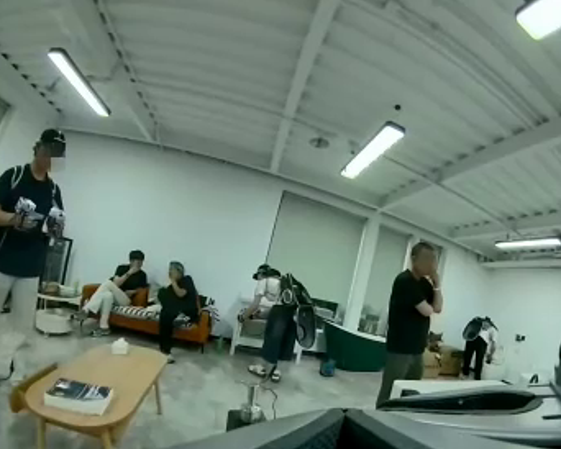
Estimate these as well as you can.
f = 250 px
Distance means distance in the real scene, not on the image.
The estimated distance from the spot at <483, 361> to the spot at <287, 177> is 4.42m.
Measured point to point, the spot at <409, 348> and the spot at <269, 235> are 2.57m apart.
In camera coordinates, the spot at <383, 100> has a depth of 2.08m.
The distance of the spot at <256, 113> from the spot at <383, 100> is about 1.38m.
